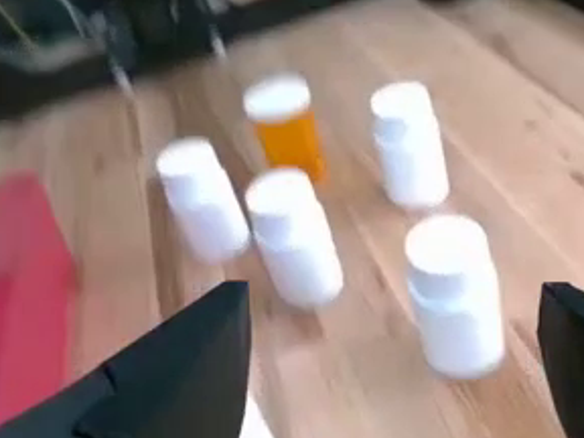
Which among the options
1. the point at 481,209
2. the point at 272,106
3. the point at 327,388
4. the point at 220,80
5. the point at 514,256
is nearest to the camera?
the point at 327,388

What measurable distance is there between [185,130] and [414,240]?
34.6 centimetres

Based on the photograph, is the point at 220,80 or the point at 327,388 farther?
the point at 220,80

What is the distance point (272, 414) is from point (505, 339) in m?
0.12

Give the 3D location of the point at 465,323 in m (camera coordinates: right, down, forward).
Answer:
(0.076, 0.046, 0.287)

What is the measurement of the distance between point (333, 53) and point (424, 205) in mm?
272

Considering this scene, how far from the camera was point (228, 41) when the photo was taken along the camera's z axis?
2.385 feet

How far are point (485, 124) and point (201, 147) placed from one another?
20.7 centimetres

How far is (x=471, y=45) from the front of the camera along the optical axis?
0.57 meters

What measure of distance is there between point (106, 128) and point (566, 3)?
17.65 inches

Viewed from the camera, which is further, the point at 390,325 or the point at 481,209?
the point at 481,209

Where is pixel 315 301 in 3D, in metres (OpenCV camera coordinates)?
(0.014, 0.046, 0.373)

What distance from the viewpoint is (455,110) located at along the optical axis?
19.62 inches

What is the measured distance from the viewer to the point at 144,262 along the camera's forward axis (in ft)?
1.49

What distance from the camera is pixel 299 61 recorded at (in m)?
0.64

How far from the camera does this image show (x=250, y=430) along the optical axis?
0.28 metres

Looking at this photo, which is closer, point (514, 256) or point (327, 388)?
point (327, 388)

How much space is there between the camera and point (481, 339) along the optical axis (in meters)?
0.30

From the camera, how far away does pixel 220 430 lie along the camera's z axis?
89mm

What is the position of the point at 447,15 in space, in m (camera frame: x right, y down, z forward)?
(0.154, -0.202, 0.636)

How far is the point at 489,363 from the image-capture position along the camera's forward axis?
0.31 meters

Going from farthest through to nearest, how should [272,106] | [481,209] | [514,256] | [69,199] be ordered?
[69,199] → [272,106] → [481,209] → [514,256]

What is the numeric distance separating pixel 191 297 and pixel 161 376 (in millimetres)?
342
